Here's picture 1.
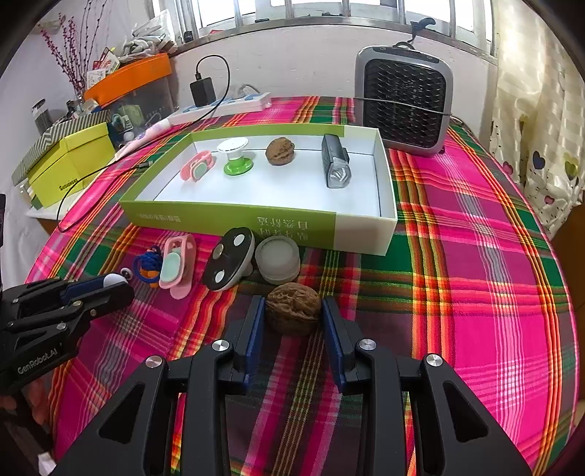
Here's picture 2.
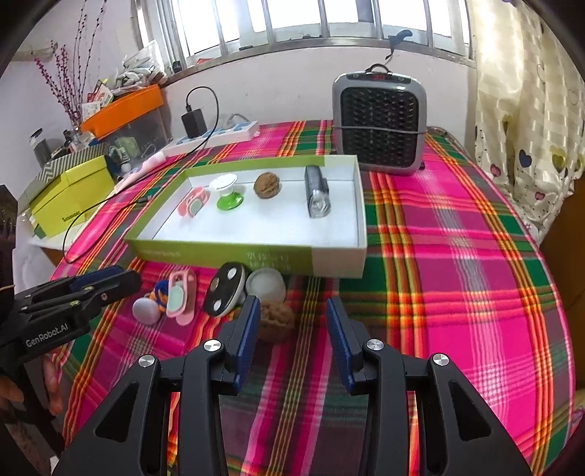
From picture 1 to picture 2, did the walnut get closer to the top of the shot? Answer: yes
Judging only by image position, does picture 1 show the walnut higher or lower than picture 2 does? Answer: lower
